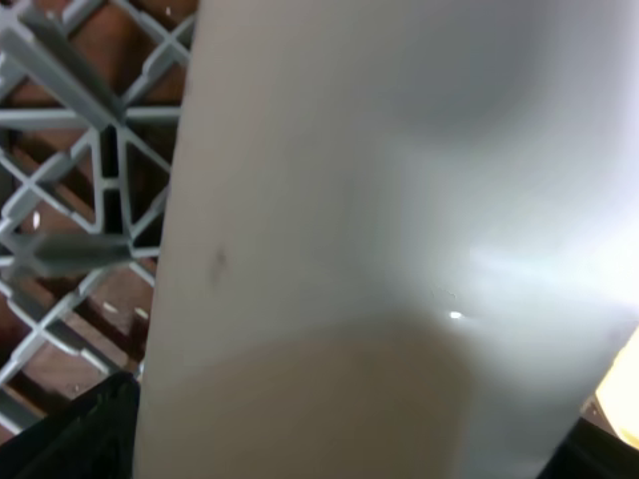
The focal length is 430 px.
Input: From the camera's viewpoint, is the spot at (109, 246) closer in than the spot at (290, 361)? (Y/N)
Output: N
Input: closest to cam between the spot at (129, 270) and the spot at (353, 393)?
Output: Of the spot at (129, 270) and the spot at (353, 393), the shallower in depth is the spot at (353, 393).
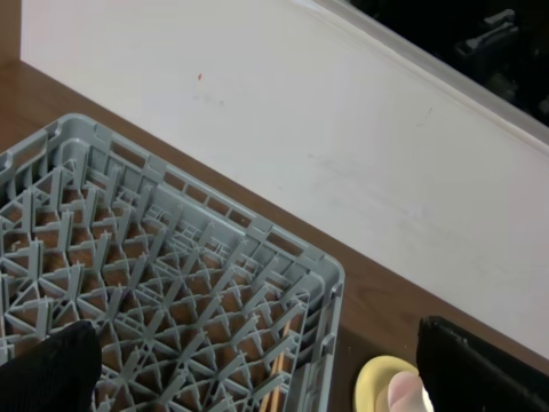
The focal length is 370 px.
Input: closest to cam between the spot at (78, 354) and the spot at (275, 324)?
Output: Of the spot at (78, 354) and the spot at (275, 324), the shallower in depth is the spot at (78, 354).
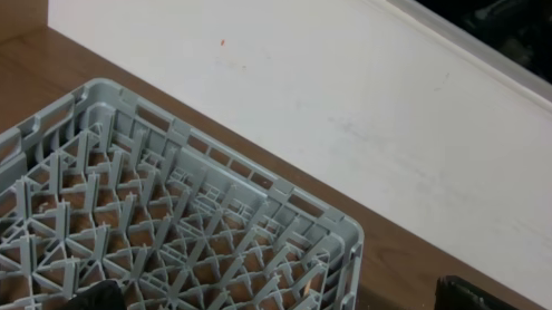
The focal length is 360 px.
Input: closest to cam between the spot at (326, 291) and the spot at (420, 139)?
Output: Of the spot at (326, 291) and the spot at (420, 139), the shallower in depth is the spot at (326, 291).
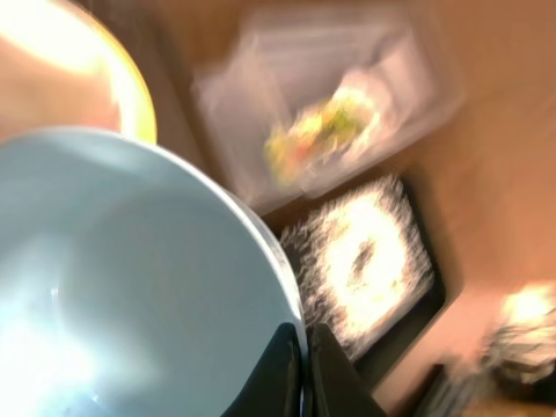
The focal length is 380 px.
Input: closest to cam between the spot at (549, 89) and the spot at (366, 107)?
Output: Of the spot at (549, 89) and the spot at (366, 107), the shallower in depth is the spot at (366, 107).
